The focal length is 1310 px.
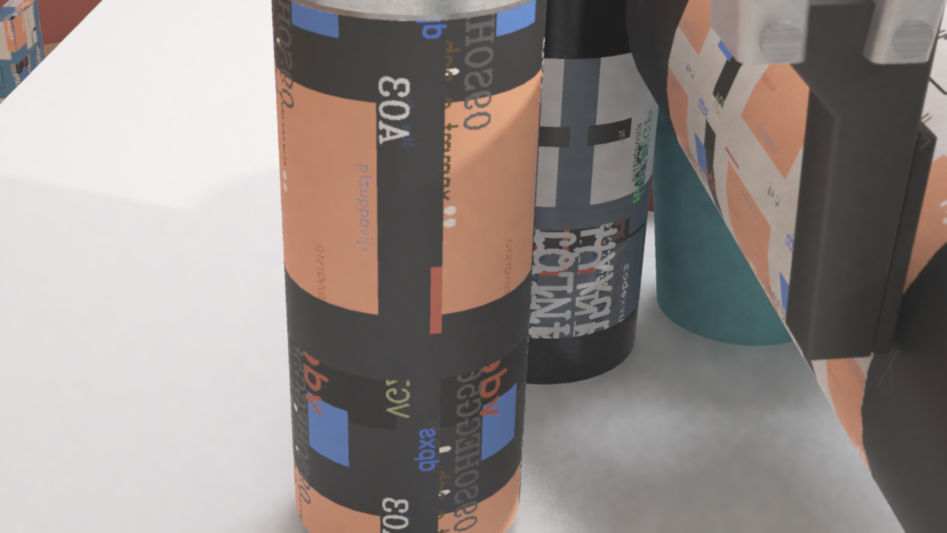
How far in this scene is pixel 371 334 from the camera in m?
0.260

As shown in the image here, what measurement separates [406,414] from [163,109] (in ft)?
0.993

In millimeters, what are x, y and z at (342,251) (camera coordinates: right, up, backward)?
(-25, 3, -254)

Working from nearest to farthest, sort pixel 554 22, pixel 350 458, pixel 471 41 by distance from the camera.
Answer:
pixel 471 41 → pixel 350 458 → pixel 554 22

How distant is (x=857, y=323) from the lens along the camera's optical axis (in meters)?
0.169

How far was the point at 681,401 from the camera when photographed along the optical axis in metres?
0.357

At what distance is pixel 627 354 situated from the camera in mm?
375

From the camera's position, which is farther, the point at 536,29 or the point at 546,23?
the point at 546,23

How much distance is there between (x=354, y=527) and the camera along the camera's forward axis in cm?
28.6

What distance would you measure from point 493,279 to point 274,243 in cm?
18.5

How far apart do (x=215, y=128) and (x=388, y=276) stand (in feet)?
0.930

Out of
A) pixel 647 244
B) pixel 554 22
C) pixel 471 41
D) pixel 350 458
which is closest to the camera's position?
pixel 471 41

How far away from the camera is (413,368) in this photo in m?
0.264

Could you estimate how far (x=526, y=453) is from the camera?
335mm

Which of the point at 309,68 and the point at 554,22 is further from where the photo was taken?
the point at 554,22

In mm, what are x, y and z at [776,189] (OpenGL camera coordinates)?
(50, 13, -215)

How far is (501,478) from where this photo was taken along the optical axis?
0.952 ft

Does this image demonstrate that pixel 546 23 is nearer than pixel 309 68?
No

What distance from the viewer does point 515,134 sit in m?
0.251

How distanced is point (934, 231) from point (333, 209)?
117 mm

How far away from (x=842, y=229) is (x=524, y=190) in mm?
106

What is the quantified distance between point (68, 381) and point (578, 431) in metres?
0.140

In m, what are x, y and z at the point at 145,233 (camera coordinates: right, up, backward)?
(-0.109, 0.011, -0.437)
